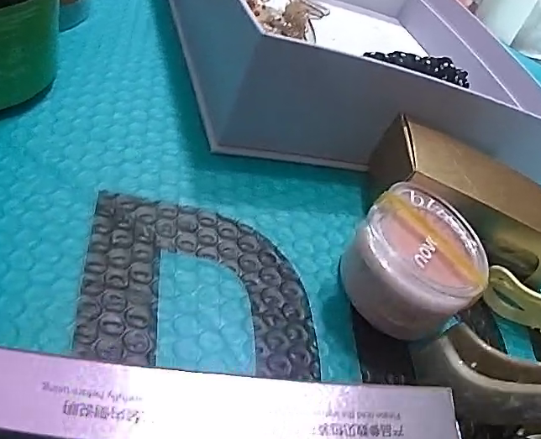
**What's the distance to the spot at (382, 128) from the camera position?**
It's about 9.1 in away.

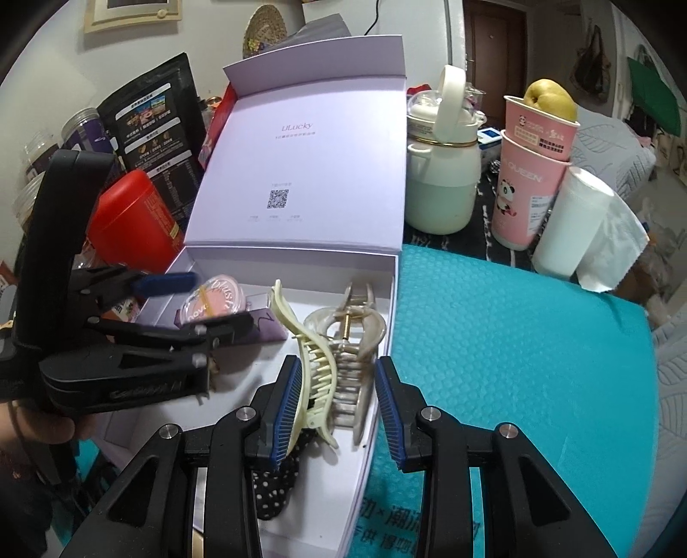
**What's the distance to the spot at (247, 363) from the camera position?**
It's about 8.5 in away.

